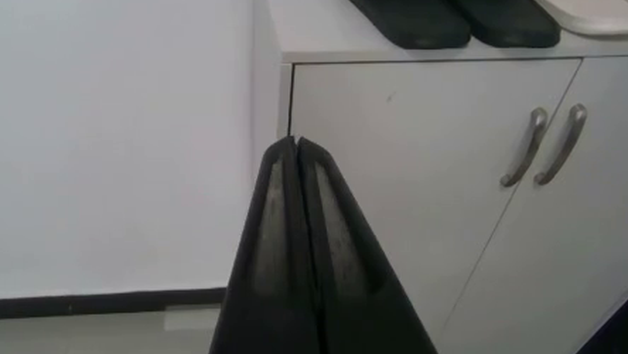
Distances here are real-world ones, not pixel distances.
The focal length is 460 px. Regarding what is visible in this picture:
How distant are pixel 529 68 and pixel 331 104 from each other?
18.4 cm

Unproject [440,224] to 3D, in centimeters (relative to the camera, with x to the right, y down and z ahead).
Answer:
(15.0, 5.7, 57.3)

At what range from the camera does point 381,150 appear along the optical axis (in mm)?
466

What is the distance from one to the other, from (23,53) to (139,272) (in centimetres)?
53.7

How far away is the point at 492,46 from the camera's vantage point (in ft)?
1.375

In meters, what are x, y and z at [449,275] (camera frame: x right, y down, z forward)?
(0.184, 0.136, 0.660)

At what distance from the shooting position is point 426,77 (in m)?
0.418

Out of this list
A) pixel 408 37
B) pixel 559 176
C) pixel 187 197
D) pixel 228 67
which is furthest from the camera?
pixel 187 197

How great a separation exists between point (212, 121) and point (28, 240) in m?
0.472

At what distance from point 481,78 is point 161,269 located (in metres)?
0.802

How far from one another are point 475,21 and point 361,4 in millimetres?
104

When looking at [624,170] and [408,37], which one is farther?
[624,170]

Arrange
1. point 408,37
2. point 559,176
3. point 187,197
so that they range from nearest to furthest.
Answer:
point 408,37 < point 559,176 < point 187,197

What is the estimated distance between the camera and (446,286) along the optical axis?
68.0 cm

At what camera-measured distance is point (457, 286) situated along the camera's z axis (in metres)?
0.686

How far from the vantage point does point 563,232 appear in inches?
24.91

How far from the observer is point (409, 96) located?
0.429 meters

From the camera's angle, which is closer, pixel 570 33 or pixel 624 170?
pixel 570 33

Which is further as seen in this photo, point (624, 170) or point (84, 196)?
point (84, 196)

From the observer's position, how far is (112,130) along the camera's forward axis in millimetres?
741

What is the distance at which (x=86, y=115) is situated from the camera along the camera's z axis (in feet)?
2.343

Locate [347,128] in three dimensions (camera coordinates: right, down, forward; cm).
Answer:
(3.0, -4.6, 43.7)

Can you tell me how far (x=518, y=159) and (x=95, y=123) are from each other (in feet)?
2.043
